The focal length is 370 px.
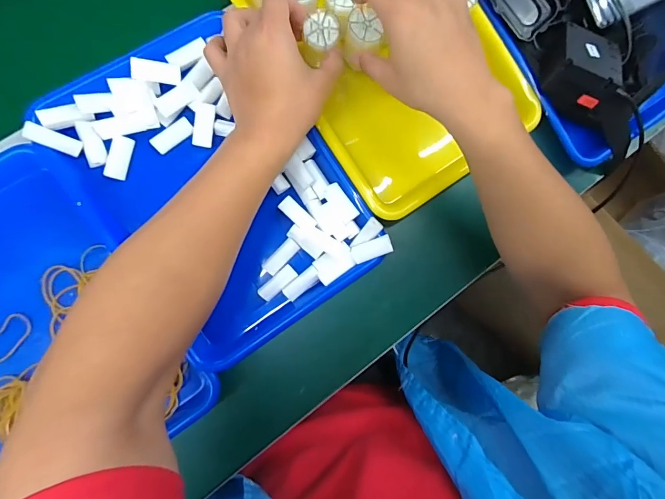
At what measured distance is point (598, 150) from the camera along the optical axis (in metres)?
0.451

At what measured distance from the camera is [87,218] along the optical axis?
44.7 cm

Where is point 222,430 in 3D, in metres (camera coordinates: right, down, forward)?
(-0.129, 0.218, 0.471)

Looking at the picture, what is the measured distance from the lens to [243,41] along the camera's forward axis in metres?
0.356

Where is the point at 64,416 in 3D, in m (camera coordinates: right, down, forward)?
(-0.152, 0.096, 0.235)

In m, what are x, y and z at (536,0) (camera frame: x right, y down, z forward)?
(0.247, -0.300, 0.425)

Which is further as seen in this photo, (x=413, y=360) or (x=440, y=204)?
(x=413, y=360)

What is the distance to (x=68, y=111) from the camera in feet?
1.389

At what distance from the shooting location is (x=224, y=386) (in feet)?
1.388

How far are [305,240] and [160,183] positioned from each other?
17.4 cm

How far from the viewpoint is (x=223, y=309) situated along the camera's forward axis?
0.450 m

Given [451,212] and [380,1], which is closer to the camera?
[380,1]

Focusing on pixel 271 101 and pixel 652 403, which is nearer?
pixel 652 403

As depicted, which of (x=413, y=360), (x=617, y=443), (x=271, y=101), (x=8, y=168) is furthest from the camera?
(x=413, y=360)

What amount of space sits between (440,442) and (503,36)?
1.516 ft

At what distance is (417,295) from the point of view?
48.4 cm

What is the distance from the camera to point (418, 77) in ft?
1.046

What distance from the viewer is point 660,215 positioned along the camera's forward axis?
1.695ft

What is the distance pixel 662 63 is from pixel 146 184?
0.656 m

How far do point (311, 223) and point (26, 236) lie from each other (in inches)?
12.28

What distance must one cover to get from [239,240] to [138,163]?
0.188m

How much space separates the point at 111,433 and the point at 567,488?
0.953 ft

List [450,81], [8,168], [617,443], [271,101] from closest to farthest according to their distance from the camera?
[617,443]
[450,81]
[271,101]
[8,168]
